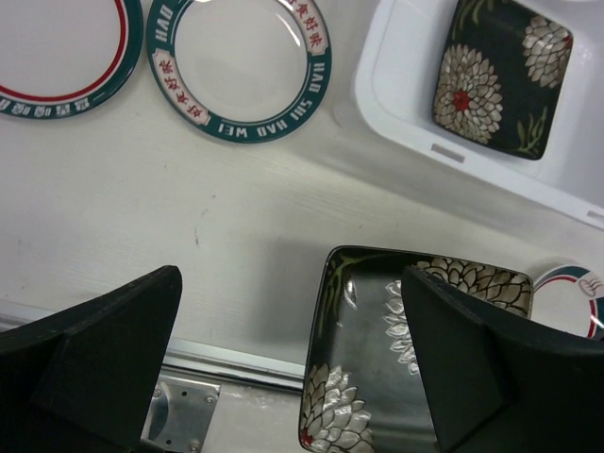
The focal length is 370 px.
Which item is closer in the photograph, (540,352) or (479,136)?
(540,352)

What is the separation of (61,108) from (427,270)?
381 mm

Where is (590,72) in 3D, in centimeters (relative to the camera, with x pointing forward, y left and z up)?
(53.1, -41.6, 23.2)

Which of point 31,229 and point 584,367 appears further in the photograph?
point 31,229

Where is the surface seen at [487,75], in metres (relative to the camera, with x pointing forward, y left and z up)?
(0.486, -0.243, 0.207)

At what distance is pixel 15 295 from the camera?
1.236ft

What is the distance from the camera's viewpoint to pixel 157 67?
375 millimetres

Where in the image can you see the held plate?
[415,359]

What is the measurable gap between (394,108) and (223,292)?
0.312 metres

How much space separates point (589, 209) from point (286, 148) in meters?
0.337

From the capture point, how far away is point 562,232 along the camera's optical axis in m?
0.569

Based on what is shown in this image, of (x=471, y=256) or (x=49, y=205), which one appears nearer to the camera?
(x=49, y=205)

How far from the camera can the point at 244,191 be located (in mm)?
429

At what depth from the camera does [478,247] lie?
52.8cm

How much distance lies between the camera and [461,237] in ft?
1.699

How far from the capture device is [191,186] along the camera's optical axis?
1.353 ft

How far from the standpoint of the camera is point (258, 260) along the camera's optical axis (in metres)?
0.441

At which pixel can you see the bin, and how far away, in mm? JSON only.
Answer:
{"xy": [396, 85], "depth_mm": 464}

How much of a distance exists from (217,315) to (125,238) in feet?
0.442
